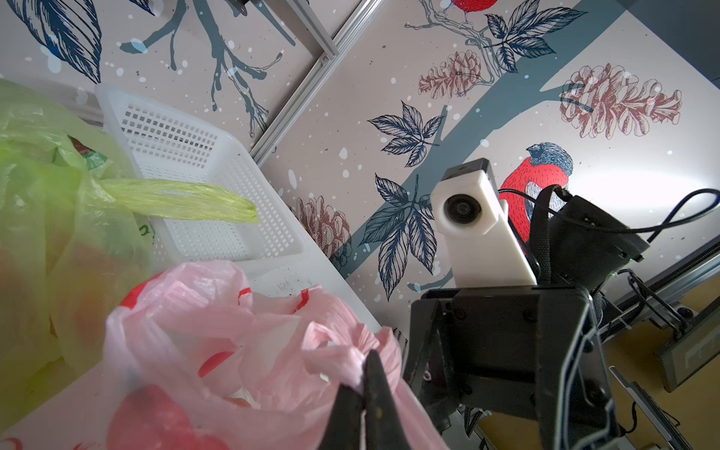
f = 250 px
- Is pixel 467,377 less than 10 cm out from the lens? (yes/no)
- No.
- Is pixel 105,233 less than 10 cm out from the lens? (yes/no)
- No.
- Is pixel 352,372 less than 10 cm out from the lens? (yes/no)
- Yes.
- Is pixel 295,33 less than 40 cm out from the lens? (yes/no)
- No.
